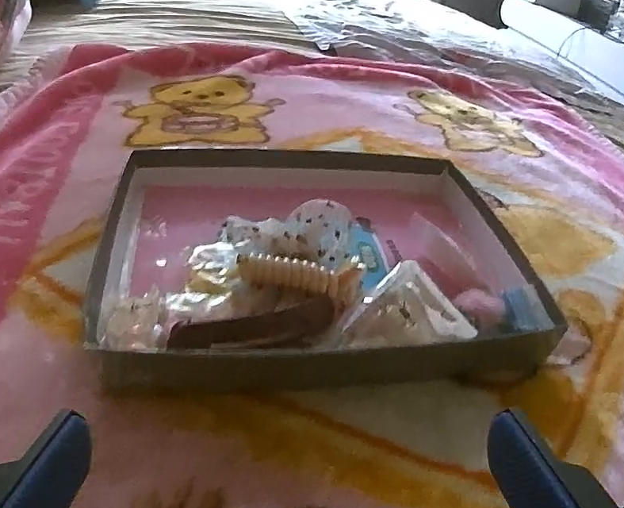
how far is it point [217, 162] to point [155, 274]
I need it in cm.
Answer: 13.4 cm.
How far is point [217, 162] from where the picture was taken in cm?
Answer: 42.5 cm.
Of point [143, 128] and point [514, 27], is the latter farther from the camera?
Answer: Yes.
